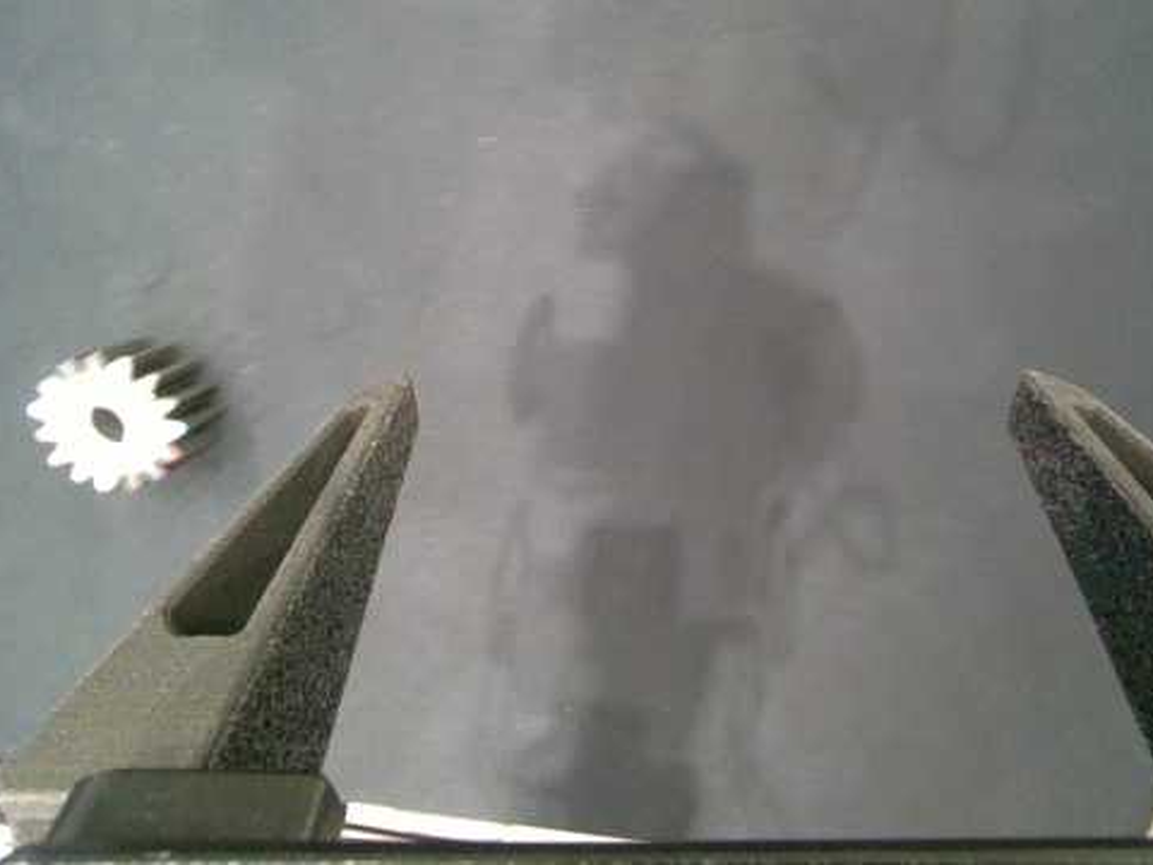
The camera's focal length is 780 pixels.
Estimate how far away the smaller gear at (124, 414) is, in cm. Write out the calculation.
True span ≈ 4.9 cm
Edge pixels: (84, 357), (167, 475)
Span in the image = √((167 - 84)² + (475 - 357)²) = 144 px
Depth = focal length · true span / span in the image = 780 · 4.9 / 144 = 26.5 cm
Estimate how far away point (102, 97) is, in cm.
27.1
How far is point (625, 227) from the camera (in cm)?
28.4
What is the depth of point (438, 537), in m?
0.323
